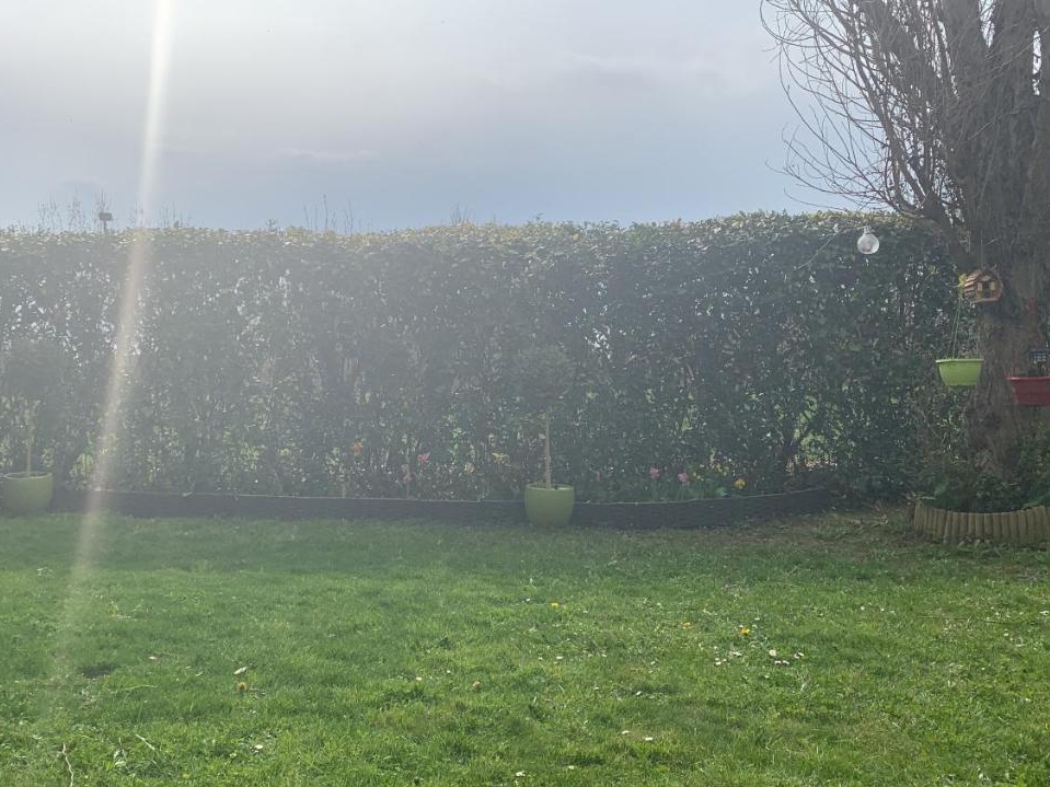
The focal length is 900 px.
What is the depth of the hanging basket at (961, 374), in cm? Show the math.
Edges: (936, 366), (982, 366)
Physical size ≈ 33.3 cm
Apparent size = 982 − 936 = 46 px
Depth = focal length × physical size / apparent size = 900 × 33.3 / 46 = 651.5 cm
